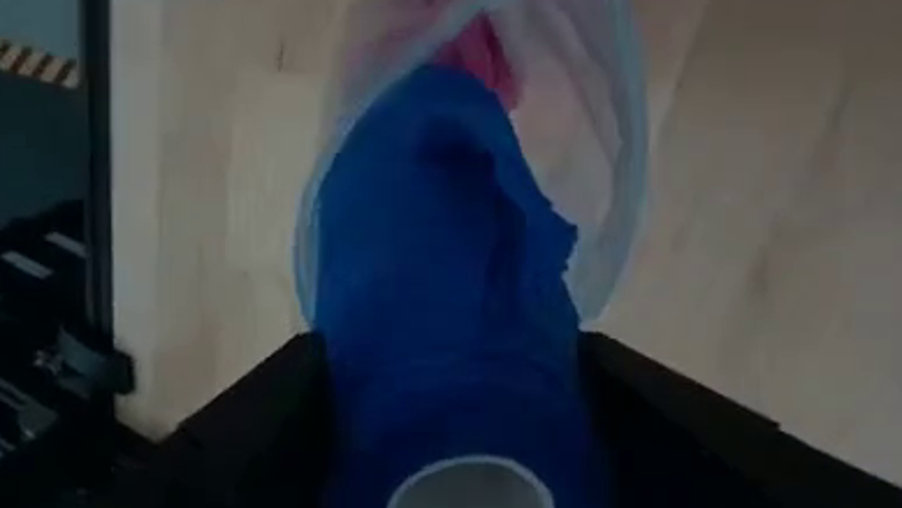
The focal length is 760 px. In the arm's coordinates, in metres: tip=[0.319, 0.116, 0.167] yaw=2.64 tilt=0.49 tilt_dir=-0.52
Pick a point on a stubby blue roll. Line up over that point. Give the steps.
Stubby blue roll: at (448, 321)
Going straight down, the gripper lands at: (452, 368)
Error right in the image ~ 0.007 m
Error up in the image ~ 0.016 m
Image right, in the arm's axes = (cos(yaw), sin(yaw)) = (cos(2.64), sin(2.64)) = (-0.877, 0.481)
Image up, in the arm's axes = (-sin(yaw), cos(yaw)) = (-0.481, -0.877)
Move = error right * image right + error up * image up = 0.007 * (-0.877, 0.481) + 0.016 * (-0.481, -0.877) = (-0.014, -0.011) m
New position = tip + move = (0.319, 0.116) + (-0.014, -0.011) = (0.305, 0.105) m
Length of the move = sqrt((-0.014)**2 + (-0.011)**2) = 0.018 m
Lined up to begin with (within 0.02 m)? 0.018 < 0.02, so yes
